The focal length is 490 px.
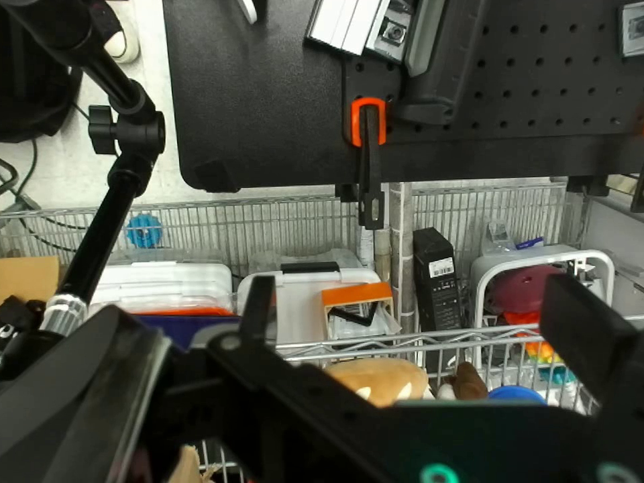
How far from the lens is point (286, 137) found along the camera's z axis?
423mm

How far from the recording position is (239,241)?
1.19m

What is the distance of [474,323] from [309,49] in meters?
0.89

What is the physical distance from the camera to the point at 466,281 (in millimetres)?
1240

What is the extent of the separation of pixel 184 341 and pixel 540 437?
0.90 m

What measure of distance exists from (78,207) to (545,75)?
101.7cm

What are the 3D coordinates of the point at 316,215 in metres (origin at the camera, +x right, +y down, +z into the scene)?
(-0.012, -0.064, 1.179)

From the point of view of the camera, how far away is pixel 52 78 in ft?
3.22

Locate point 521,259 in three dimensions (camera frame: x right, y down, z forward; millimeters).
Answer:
(444, 41, 1093)

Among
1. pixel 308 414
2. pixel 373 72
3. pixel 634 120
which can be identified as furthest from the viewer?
pixel 634 120

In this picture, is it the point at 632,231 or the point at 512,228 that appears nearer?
the point at 632,231

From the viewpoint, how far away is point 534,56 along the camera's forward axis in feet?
1.36

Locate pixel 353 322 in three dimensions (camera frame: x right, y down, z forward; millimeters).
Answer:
(63, 160, 971)

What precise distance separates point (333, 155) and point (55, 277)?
68.9cm

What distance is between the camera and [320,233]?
119.5cm

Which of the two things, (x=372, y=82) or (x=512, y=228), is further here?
(x=512, y=228)

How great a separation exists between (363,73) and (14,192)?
3.362ft

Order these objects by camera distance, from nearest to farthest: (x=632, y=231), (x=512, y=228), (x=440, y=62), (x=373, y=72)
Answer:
(x=440, y=62), (x=373, y=72), (x=632, y=231), (x=512, y=228)

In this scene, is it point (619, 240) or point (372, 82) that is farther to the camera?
point (619, 240)

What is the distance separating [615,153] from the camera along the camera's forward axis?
1.525ft

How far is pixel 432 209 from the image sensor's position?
1.20 metres

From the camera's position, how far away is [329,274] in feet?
3.23

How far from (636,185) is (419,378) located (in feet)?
0.93
